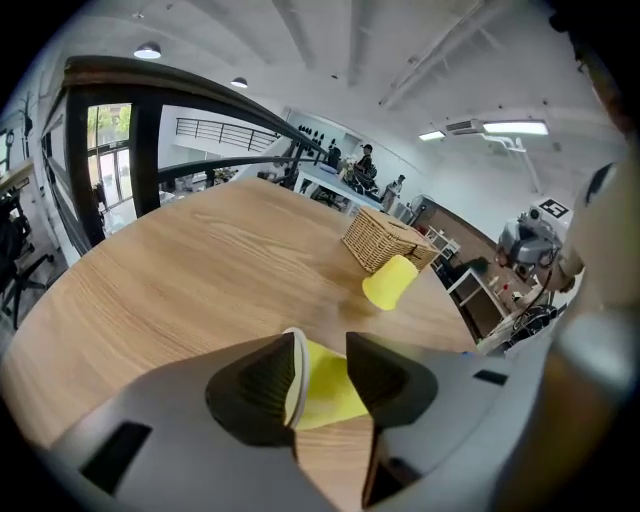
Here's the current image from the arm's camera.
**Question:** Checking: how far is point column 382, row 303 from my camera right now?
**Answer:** ~24 cm

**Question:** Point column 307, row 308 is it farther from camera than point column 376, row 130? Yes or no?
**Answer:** no

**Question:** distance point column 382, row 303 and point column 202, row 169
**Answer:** ~62 cm

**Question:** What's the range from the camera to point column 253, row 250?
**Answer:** ~22 cm

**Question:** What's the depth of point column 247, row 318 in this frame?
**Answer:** ~14 cm

